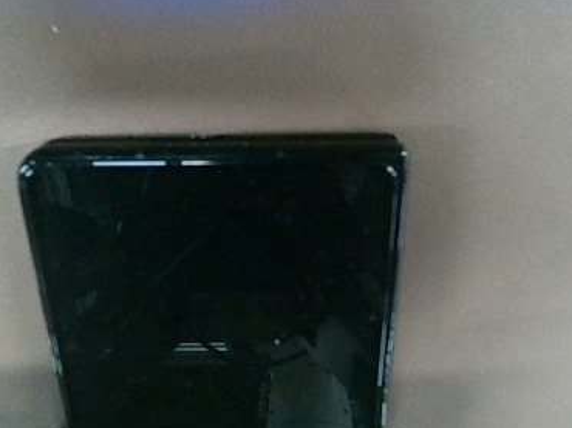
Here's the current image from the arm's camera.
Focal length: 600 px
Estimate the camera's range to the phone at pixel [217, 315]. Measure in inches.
4.8 in
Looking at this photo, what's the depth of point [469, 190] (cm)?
12.4 cm
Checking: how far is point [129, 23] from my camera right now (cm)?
10.7 cm
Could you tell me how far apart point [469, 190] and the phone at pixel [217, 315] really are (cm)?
5.8 cm
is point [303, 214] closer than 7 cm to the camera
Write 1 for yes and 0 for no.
0
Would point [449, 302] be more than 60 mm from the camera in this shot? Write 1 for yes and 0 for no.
1
